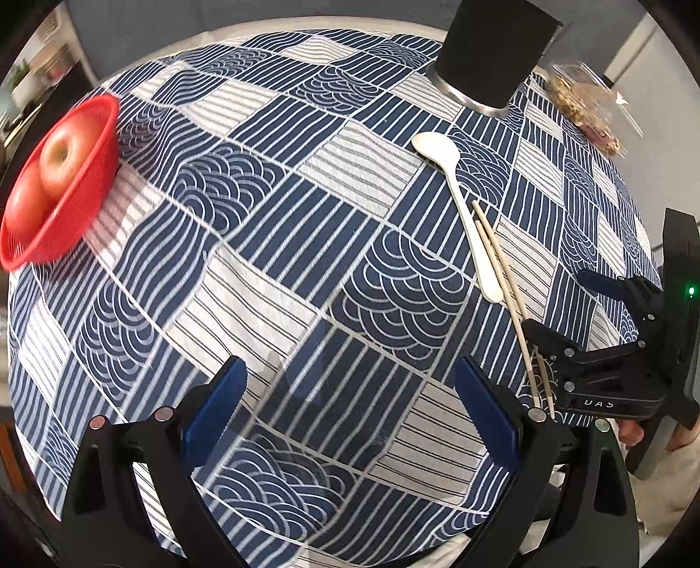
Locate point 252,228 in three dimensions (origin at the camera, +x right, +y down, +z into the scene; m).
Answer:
(-0.062, -0.036, 0.164)

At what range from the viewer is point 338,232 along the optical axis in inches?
6.73

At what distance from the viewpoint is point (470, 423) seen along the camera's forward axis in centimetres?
14.8

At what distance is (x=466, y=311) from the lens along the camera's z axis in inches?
6.63

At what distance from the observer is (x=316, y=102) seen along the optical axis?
0.20 metres

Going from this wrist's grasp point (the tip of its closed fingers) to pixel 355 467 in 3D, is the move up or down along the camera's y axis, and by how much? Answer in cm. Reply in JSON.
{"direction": "down", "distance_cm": 7.4}

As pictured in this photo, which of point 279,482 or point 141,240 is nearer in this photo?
point 279,482

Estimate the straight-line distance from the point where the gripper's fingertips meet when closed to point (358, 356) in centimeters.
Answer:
2.3

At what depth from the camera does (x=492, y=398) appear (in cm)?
7.7

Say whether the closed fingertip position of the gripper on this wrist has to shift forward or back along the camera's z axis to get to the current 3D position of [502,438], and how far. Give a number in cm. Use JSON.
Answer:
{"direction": "back", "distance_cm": 6.5}

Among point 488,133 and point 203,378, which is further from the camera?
point 488,133

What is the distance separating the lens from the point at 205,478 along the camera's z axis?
0.12 metres

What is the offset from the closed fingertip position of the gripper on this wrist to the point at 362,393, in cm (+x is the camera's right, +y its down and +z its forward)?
(0.8, 2.8, 1.6)

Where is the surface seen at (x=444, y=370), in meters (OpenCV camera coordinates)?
(0.060, 0.054, 0.156)

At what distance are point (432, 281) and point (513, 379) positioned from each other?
9.6 centimetres

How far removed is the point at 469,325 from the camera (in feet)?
0.55

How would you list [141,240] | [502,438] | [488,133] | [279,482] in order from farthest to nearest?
[488,133] > [141,240] > [279,482] > [502,438]

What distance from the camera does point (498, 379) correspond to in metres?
0.16

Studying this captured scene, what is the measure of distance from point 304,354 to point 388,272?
72 mm

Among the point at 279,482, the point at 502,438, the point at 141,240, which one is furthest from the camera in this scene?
the point at 141,240

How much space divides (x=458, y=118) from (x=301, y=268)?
8.98 inches

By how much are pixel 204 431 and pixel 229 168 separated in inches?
6.94

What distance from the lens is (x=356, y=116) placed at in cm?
20.4

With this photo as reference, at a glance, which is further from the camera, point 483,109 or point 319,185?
point 483,109

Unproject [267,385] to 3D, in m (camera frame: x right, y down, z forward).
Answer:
(-0.046, 0.057, 0.140)

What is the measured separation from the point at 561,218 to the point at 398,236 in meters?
0.20

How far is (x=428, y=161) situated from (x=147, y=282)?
23.1 centimetres
